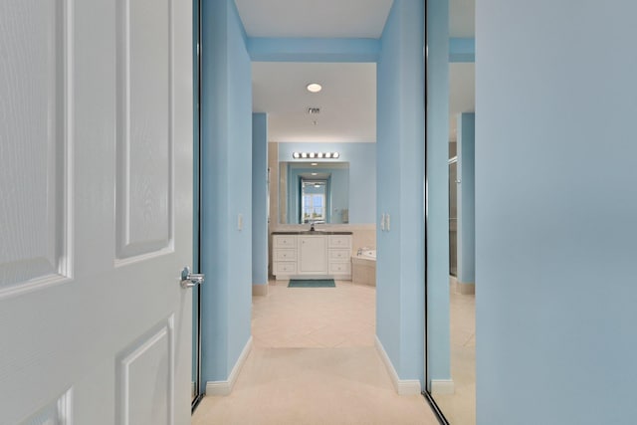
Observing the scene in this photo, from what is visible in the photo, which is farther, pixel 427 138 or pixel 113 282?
pixel 427 138

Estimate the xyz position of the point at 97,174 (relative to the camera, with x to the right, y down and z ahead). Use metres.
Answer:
(-0.43, -0.07, 0.61)

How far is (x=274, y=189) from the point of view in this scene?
575 centimetres

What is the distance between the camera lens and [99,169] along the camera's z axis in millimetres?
617

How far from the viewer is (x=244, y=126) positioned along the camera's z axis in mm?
2461

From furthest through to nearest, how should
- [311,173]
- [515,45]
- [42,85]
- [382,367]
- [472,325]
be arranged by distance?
[311,173] > [382,367] > [472,325] > [515,45] > [42,85]

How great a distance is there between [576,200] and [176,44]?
116cm

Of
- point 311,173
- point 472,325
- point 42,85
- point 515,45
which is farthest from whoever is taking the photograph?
point 311,173

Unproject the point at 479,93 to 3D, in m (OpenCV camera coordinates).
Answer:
(0.60, -0.44, 1.17)

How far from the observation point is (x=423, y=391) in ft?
6.50

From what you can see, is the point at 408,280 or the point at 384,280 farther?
the point at 384,280

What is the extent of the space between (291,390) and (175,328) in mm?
1369

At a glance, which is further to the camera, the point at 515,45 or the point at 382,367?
the point at 382,367

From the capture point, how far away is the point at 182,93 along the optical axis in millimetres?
1007

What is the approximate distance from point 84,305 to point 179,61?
768 mm

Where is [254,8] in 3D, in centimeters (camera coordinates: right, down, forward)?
(-45, -144, 222)

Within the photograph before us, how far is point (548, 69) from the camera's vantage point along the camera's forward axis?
80 centimetres

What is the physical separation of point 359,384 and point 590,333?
1.71m

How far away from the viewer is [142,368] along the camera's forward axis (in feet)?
2.51

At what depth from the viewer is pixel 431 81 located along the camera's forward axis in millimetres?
1950

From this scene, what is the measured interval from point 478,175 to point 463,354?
92 centimetres

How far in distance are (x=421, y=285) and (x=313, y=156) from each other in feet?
14.2

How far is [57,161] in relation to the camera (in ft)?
1.72
